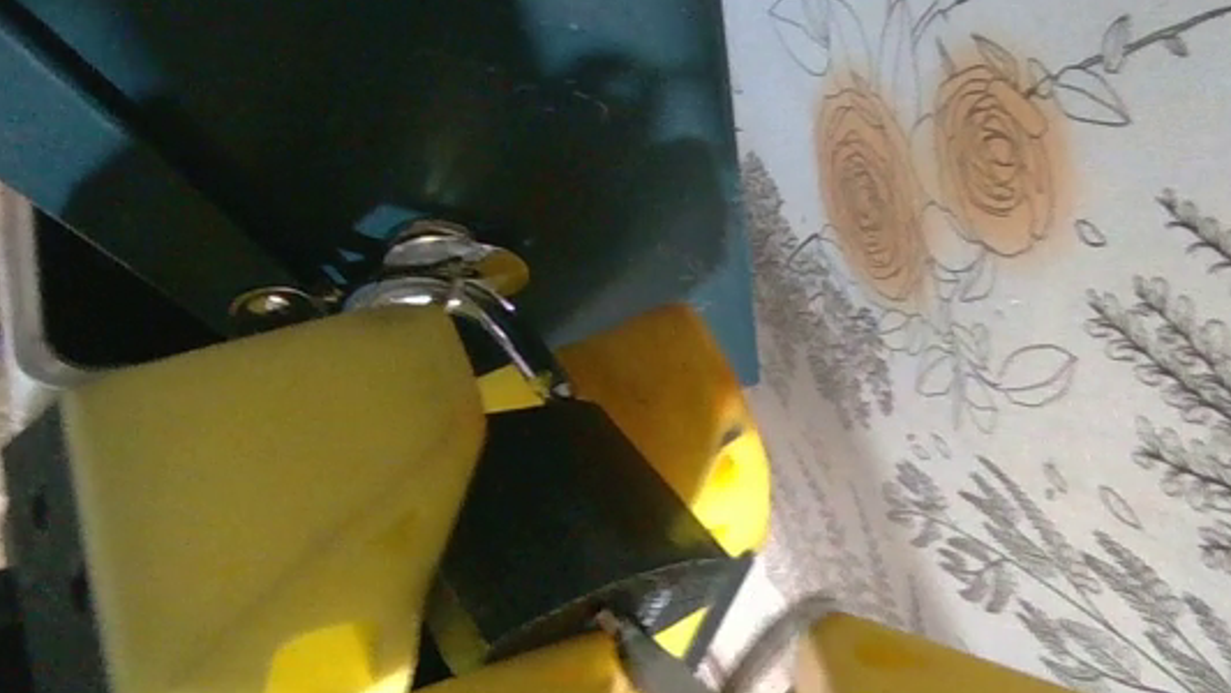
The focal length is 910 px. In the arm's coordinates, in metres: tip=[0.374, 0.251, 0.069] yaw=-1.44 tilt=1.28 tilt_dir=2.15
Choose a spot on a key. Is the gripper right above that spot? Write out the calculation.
Key: pixel (664, 668)
Spot straight below the gripper: (1175, 495)
Error right in the picture ≈ -0.001 m
Error up in the picture ≈ 0.001 m
Picture right, in the arm's axes = (cos(yaw), sin(yaw)) = (cos(-1.44), sin(-1.44)) = (0.130, -0.991)
Picture up, in the arm's axes = (-sin(yaw), cos(yaw)) = (0.991, 0.130)
Move = error right × picture right + error up × picture up = -0.001 × (0.130, -0.991) + 0.001 × (0.991, 0.130) = (0.001, 0.001) m
Target = tip + move = (0.374, 0.251) + (0.001, 0.001) = (0.375, 0.252) m
Distance to move = √(0.001² + 0.001²) = 0.001 m
Lined up (within 0.02 m)? 0.001 < 0.02, so yes
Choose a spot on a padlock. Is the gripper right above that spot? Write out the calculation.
Padlock: pixel (564, 513)
Spot straight below the gripper: (1175, 495)
Error right in the picture ≈ -0.014 m
Error up in the picture ≈ 0.013 m
Picture right, in the arm's axes = (cos(yaw), sin(yaw)) = (cos(-1.44), sin(-1.44)) = (0.130, -0.991)
Picture up, in the arm's axes = (-sin(yaw), cos(yaw)) = (0.991, 0.130)
Move = error right × picture right + error up × picture up = -0.014 × (0.130, -0.991) + 0.013 × (0.991, 0.130) = (0.011, 0.016) m
Target = tip + move = (0.374, 0.251) + (0.011, 0.016) = (0.385, 0.267) m
Distance to move = √(0.011² + 0.016²) = 0.019 m
Lined up (within 0.02 m)? 0.019 < 0.02, so yes
